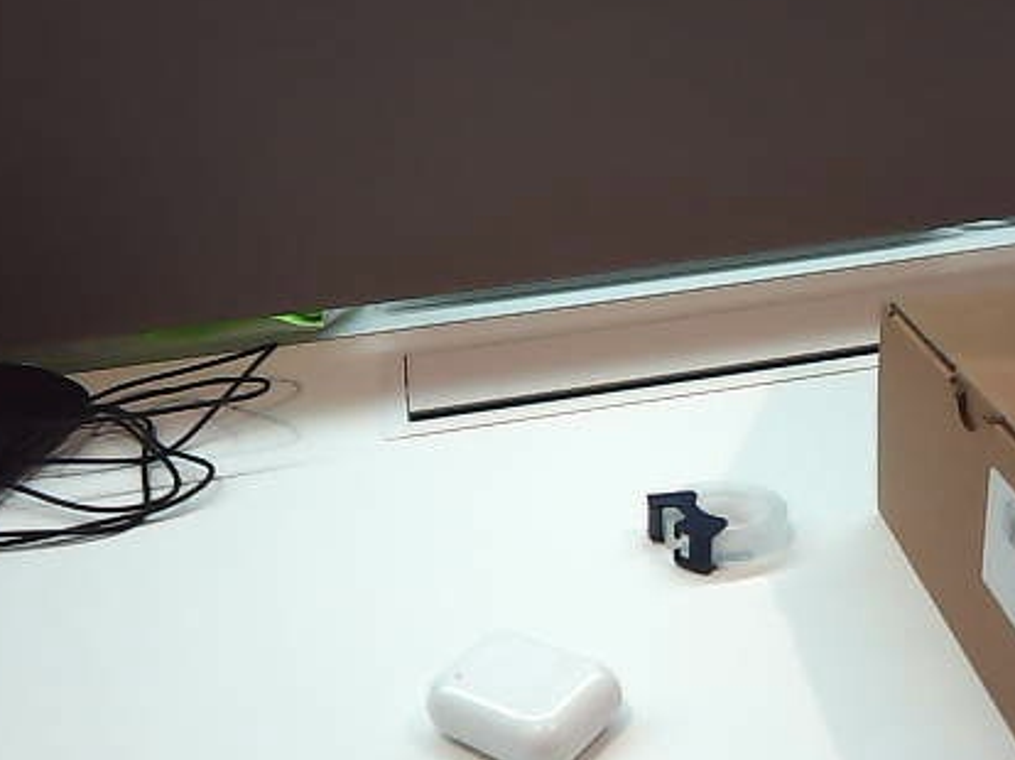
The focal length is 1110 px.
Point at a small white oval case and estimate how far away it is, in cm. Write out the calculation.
Position in the image: (528, 702)
Endpoints: (453, 665), (596, 736)
Apparent size = √((596 - 453)² + (736 - 665)²) = 160 px
Actual size ≈ 5.0 cm
Depth = focal length × actual size / apparent size = 1110 × 5.0 / 160 = 34.7 cm
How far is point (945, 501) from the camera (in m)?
0.37
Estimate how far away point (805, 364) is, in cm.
59.2
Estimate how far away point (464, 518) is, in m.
0.47
